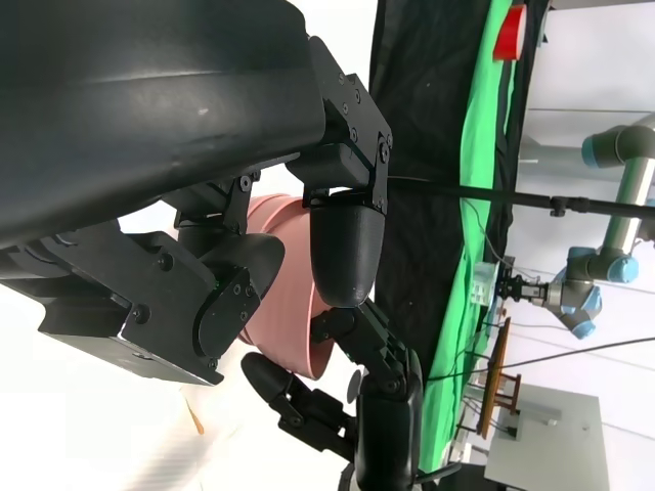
What is the distance between pixel (318, 477) and pixel (206, 229), measured point to point (mm)?
=> 585 mm.
If I'm looking through this camera, how far away is pixel (612, 313) (mm)?
=> 1730 mm.
Range to pixel (375, 457) (mm)?
=> 233 mm.
Which one's further back, pixel (393, 218) or pixel (113, 390)?
=> Pixel (393, 218).
Check whether the distance from the camera to pixel (206, 229) is below 70 mm.
=> No.
Range to pixel (495, 399) (mm)?
=> 1289 mm.
depth of pixel (318, 477)
[mm]
=> 601 mm.
